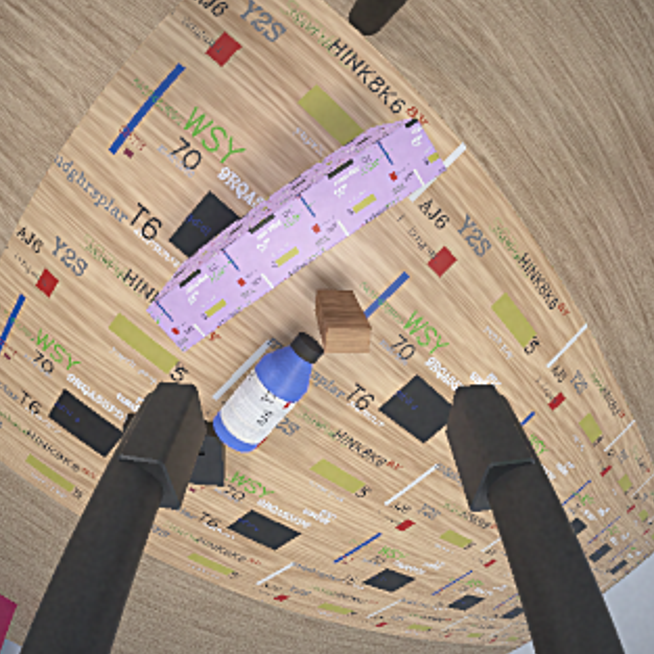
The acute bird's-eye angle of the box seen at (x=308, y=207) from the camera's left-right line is 34 degrees.
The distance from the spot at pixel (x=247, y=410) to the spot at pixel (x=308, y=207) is 216 millimeters.
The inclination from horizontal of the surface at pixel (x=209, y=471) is 0 degrees.
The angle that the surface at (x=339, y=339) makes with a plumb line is 89 degrees.
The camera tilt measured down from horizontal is 64 degrees.
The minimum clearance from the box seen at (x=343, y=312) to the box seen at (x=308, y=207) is 58 millimeters.
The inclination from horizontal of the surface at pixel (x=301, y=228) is 0 degrees.
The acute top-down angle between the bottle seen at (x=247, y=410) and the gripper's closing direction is 52 degrees.
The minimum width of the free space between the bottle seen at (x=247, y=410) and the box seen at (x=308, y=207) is 76 millimeters.
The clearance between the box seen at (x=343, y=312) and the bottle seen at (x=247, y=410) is 20 millimeters.
